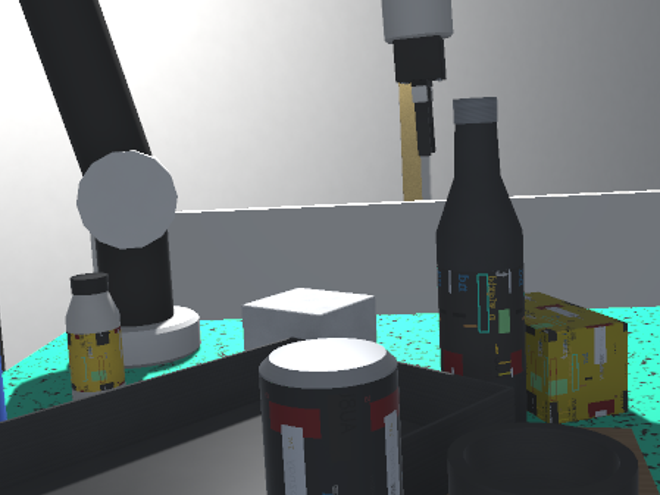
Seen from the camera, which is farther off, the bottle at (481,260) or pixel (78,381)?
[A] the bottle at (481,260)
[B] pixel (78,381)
B
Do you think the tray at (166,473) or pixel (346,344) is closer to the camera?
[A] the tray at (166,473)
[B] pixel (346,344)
B
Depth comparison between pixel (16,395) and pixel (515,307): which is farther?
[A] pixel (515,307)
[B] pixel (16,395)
B
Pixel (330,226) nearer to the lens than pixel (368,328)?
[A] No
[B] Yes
A
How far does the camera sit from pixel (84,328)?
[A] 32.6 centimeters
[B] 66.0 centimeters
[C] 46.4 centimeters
B
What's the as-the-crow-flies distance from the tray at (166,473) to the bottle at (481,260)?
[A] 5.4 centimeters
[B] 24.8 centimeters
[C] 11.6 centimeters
B
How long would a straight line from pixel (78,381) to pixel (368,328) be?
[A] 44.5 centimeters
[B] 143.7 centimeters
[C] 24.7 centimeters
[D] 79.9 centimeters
C
